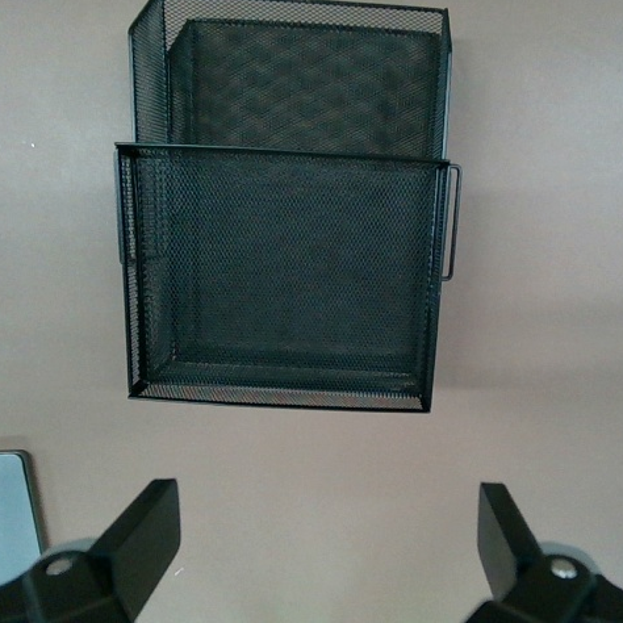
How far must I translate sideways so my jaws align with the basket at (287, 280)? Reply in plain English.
6.9 cm left, more or less.
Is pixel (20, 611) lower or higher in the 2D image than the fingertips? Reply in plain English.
Pixel (20, 611) is lower in the 2D image.
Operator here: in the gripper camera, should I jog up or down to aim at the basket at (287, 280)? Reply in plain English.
Nudge it up.
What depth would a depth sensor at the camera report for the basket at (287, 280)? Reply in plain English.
About 52.6 cm.
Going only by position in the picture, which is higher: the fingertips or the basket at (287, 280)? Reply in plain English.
The basket at (287, 280) is higher in the picture.
